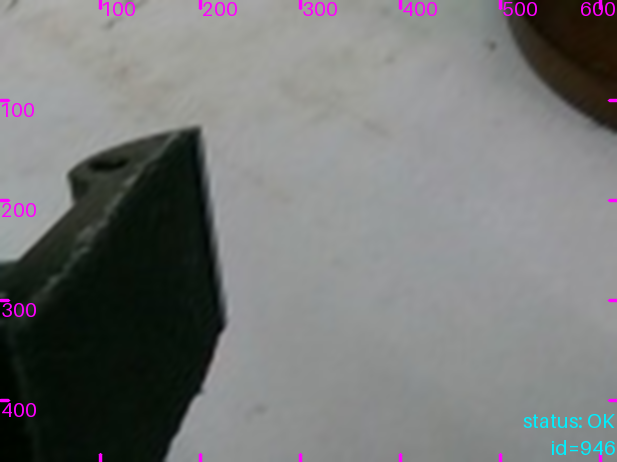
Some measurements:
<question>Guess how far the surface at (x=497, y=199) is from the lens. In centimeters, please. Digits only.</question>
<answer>15.7</answer>
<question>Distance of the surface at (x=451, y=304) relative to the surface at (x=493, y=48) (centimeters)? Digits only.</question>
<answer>6.4</answer>
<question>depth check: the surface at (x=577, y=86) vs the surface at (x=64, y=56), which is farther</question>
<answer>surface at (x=64, y=56)</answer>
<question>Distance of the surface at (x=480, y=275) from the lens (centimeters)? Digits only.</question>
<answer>14.7</answer>
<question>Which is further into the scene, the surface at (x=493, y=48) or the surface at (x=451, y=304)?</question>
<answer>surface at (x=493, y=48)</answer>
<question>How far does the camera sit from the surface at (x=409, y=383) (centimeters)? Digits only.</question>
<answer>13.7</answer>
